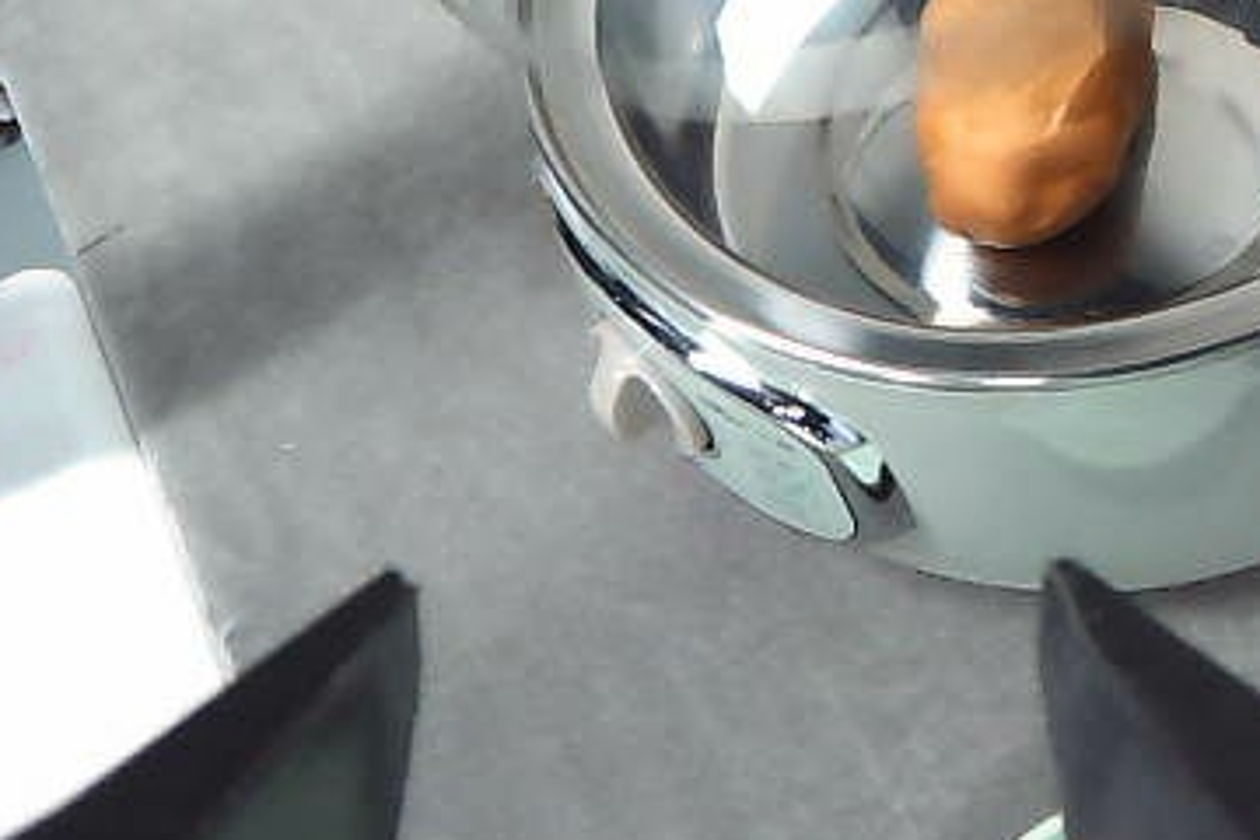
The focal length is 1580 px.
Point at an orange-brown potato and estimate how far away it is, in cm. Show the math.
Pixel: (1037, 8)
Edges: (918, 70), (1153, 70)
Span in pixels = 1153 - 918 = 235 px
Actual span ≈ 5.6 cm
Distance = focal length × actual span / span in pixels = 1580 × 5.6 / 235 = 37.7 cm
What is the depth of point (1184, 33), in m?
0.438
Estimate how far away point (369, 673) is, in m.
0.107
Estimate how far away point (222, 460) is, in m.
0.495
